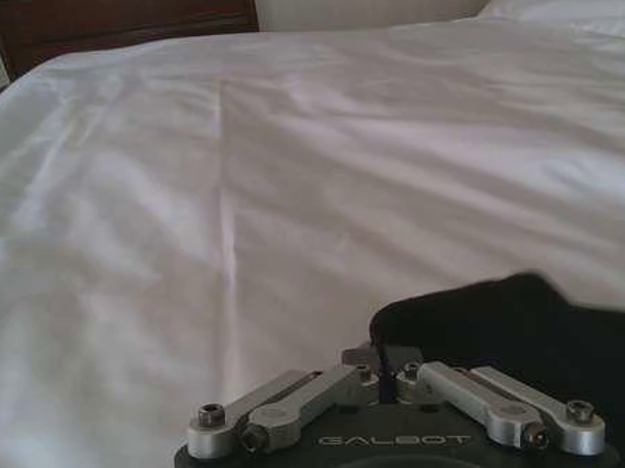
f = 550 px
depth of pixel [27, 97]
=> 94.8 cm
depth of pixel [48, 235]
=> 49.6 cm
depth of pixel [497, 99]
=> 65.2 cm
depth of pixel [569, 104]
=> 60.5 cm
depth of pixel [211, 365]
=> 31.3 cm
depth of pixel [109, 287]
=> 40.6 cm
